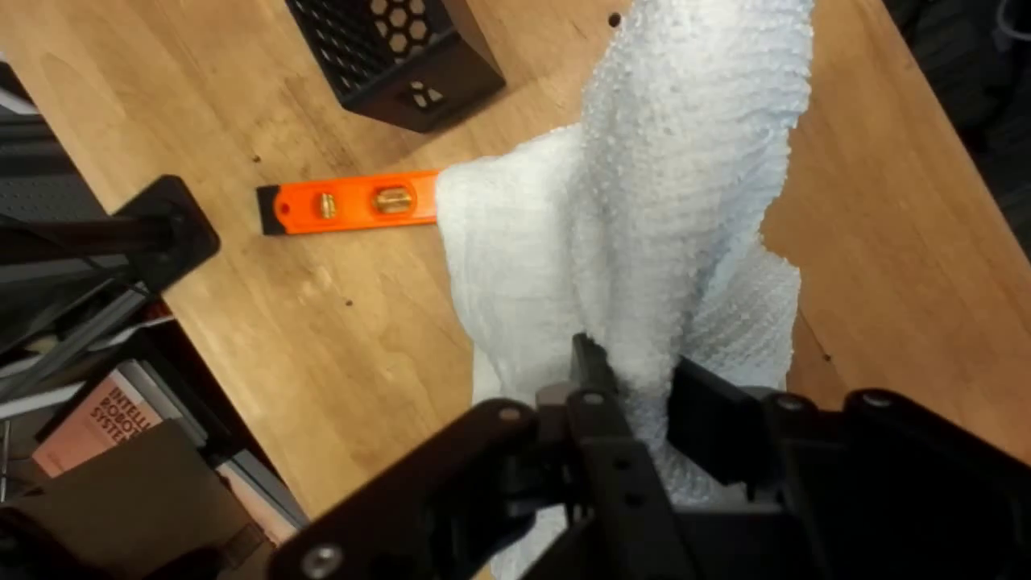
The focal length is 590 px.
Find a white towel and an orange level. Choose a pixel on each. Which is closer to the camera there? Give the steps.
White towel: pixel (599, 222), depth ~ 15.9 cm
Orange level: pixel (363, 202), depth ~ 45.8 cm
Depths: 15.9 < 45.8
Closer to the camera: white towel
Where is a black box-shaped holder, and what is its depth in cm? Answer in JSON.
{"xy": [413, 69], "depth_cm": 32.3}
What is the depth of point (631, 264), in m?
0.148
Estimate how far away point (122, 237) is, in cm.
45.3
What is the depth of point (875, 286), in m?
0.425
